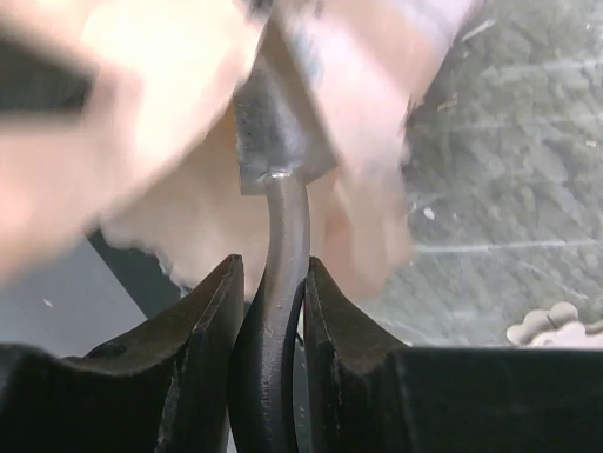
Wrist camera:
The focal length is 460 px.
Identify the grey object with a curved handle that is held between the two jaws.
It is a scoop-like hand tool.
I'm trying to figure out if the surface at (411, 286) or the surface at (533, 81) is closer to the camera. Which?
the surface at (533, 81)
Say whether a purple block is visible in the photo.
No, there isn't one
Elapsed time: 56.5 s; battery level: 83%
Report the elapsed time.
The elapsed time is 56.5 s.
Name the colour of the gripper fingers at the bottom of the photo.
Black
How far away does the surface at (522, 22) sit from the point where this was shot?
about 237 mm
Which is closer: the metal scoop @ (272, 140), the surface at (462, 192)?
the metal scoop @ (272, 140)
